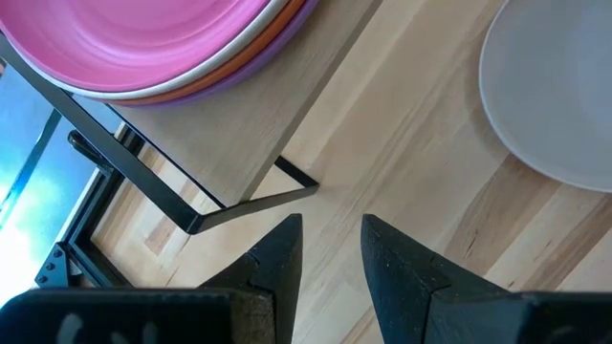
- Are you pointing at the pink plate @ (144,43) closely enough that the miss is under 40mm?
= No
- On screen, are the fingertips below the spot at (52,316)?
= No
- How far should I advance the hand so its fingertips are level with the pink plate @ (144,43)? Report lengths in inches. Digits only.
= 2.1
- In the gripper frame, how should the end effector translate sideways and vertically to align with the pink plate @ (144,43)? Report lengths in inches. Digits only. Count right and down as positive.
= [-3.3, -2.5]
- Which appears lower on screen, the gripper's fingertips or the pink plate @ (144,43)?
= The gripper's fingertips
